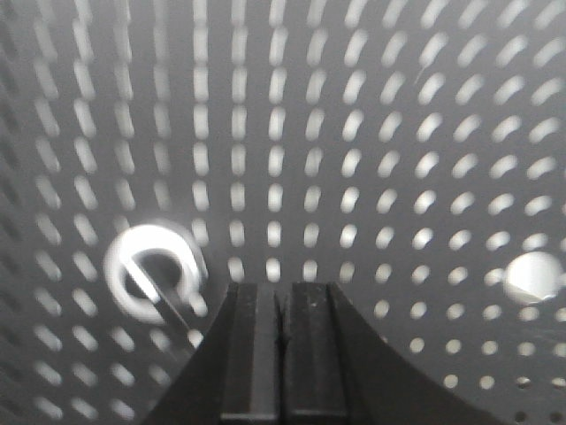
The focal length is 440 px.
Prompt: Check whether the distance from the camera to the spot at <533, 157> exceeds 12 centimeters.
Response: yes

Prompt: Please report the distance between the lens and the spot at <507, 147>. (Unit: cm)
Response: Looks like 18.1 centimeters.

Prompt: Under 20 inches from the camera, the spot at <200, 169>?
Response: yes

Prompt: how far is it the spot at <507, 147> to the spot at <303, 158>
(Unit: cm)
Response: Approximately 8.3 centimeters.

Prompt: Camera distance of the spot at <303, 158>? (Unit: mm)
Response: 183 millimeters from the camera.

